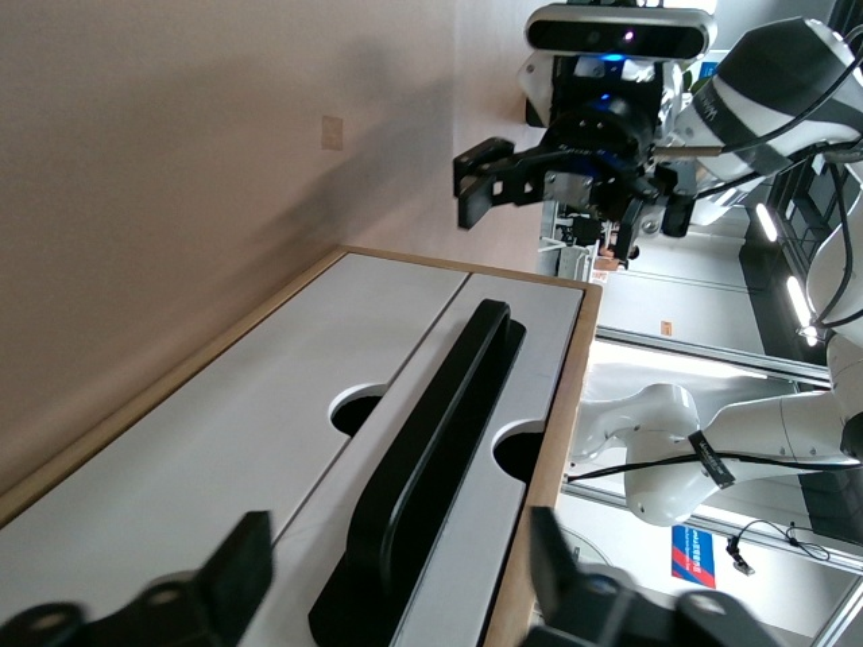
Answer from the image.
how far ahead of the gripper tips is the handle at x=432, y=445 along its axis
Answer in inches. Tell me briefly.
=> The gripper's remaining advance to be level with the handle at x=432, y=445 is 1.3 in.
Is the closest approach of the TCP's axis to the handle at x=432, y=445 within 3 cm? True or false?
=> true
